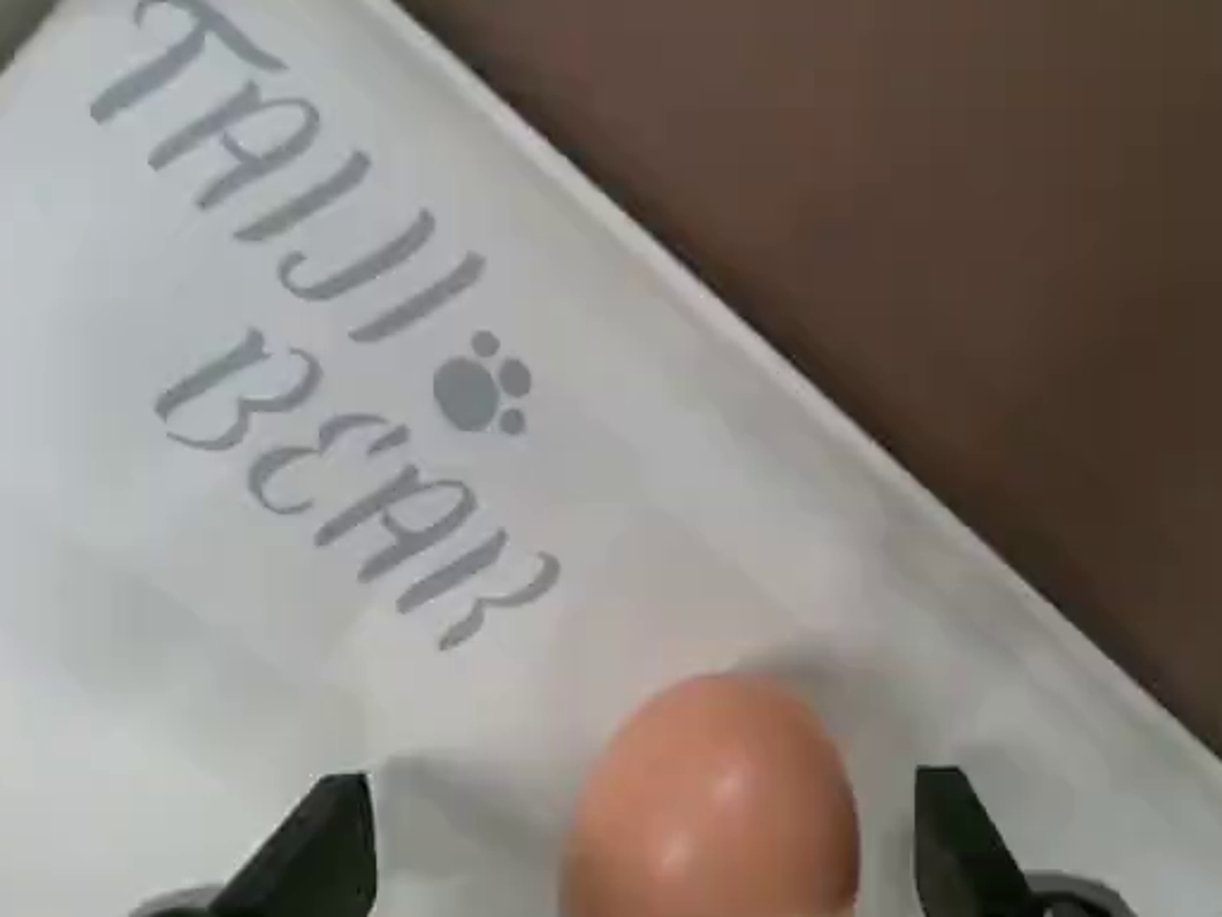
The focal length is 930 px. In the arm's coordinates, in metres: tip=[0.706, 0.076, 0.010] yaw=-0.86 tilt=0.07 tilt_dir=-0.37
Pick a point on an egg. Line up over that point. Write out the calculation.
Egg: at (711, 832)
Going straight down, the gripper lands at: (652, 777)
Gap right in the picture ≈ 0.008 m
Gap up in the picture ≈ 0.006 m, ignoring height (the point only appears below the landing spot because of the viewpoint)
Picture right, in the arm's axes = (cos(yaw), sin(yaw)) = (cos(-0.86), sin(-0.86)) = (0.652, -0.758)
Picture up, in the arm's axes = (-sin(yaw), cos(yaw)) = (0.758, 0.652)
Move = gap right × picture right + gap up × picture up = 0.008 × (0.652, -0.758) + 0.006 × (0.758, 0.652) = (0.010, -0.002) m
New position = tip + move = (0.706, 0.076) + (0.010, -0.002) = (0.716, 0.074) m
Length of the move = √(0.010² + (-0.002)²) = 0.010 m
Lined up before the move (within 0.02 m)? 0.010 < 0.02, so yes
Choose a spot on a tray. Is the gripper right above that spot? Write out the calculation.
Tray: at (298, 591)
Going straight down, the gripper lands at: (652, 777)
Gap right in the picture ≈ -0.056 m
Gap up in the picture ≈ 0.033 m
Picture right, in the arm's axes = (cos(yaw), sin(yaw)) = (cos(-0.86), sin(-0.86)) = (0.652, -0.758)
Picture up, in the arm's axes = (-sin(yaw), cos(yaw)) = (0.758, 0.652)
Move = gap right × picture right + gap up × picture up = -0.056 × (0.652, -0.758) + 0.033 × (0.758, 0.652) = (-0.011, 0.064) m
New position = tip + move = (0.706, 0.076) + (-0.011, 0.064) = (0.695, 0.140) m
Length of the move = √((-0.011)² + 0.064²) = 0.065 m
Lined up (within 0.02 m)? 0.065 ≥ 0.02, so no
